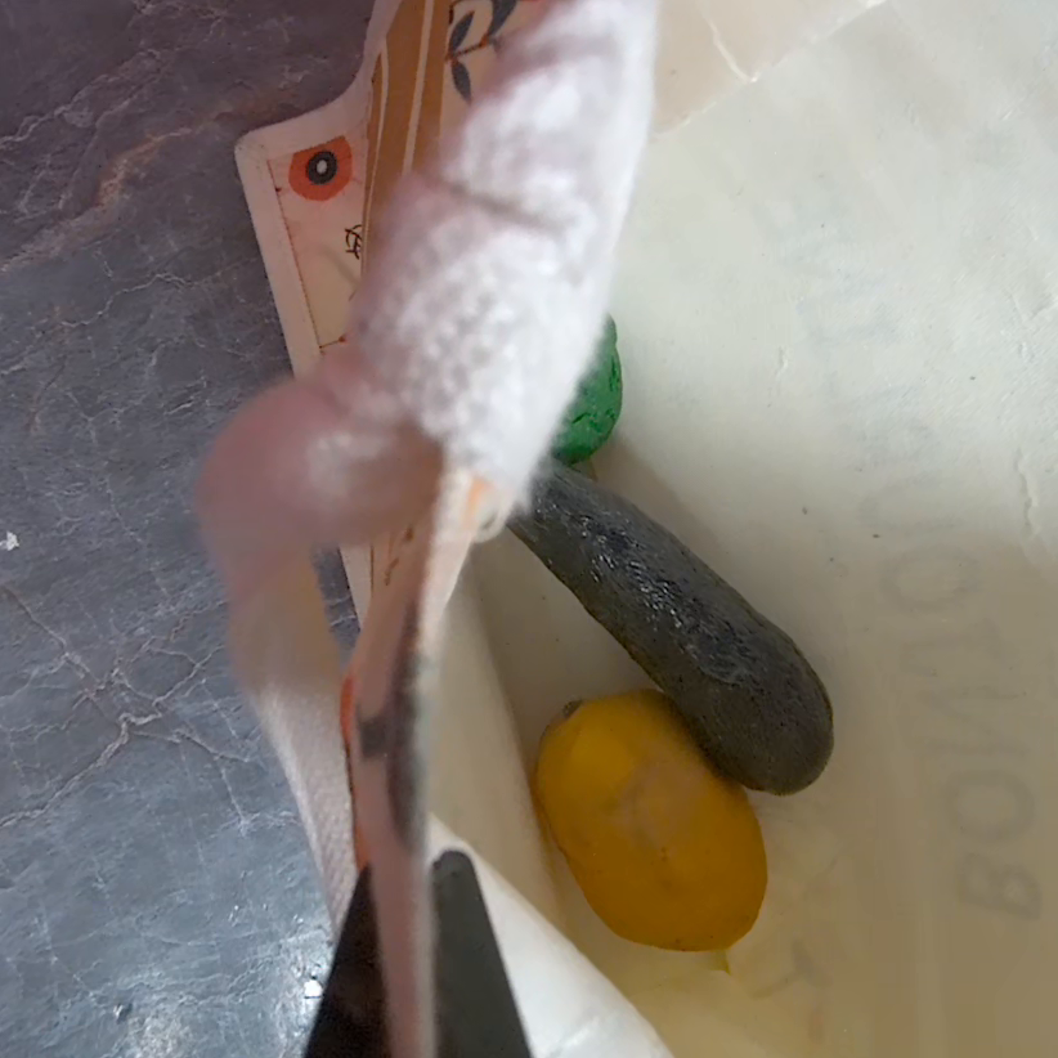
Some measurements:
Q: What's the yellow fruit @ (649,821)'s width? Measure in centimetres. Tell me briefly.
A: Measured across, the yellow fruit @ (649,821) comes to 5.7 centimetres.
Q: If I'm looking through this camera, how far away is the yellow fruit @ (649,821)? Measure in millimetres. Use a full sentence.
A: The yellow fruit @ (649,821) lies at roughly 271 millimetres from the camera.
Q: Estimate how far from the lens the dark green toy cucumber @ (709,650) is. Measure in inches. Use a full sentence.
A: The dark green toy cucumber @ (709,650) sits 10.6 inches from the camera.
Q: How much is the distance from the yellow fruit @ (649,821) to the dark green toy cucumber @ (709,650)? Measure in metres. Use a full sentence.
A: The direct distance between the yellow fruit @ (649,821) and the dark green toy cucumber @ (709,650) works out to 0.054 metres.
